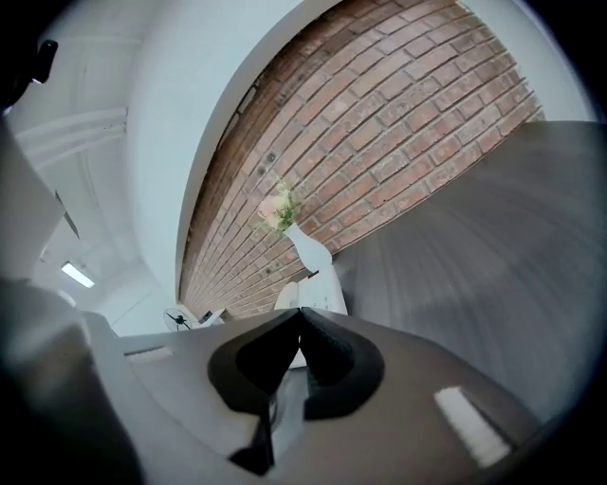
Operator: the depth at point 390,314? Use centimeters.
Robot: 21.0
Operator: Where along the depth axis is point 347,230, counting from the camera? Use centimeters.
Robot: 55.2
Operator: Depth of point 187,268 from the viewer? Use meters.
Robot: 1.411
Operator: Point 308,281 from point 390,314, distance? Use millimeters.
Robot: 224
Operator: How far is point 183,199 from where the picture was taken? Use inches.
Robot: 24.9
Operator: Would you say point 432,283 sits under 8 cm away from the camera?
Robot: no
